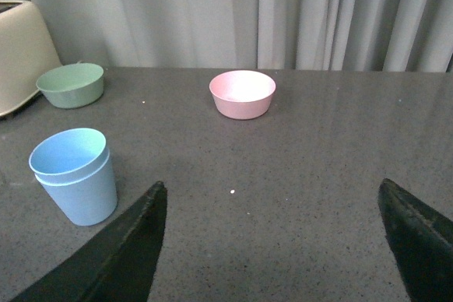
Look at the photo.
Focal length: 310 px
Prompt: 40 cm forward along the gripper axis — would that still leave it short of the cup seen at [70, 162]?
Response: No.

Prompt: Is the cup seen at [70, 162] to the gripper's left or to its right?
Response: Relative to the end effector, the cup seen at [70, 162] falls on the left.

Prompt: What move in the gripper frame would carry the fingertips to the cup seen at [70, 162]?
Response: The TCP reaches the cup seen at [70, 162] after a tool-frame translation of 22.1 cm left, 16.2 cm down and 21.9 cm forward.

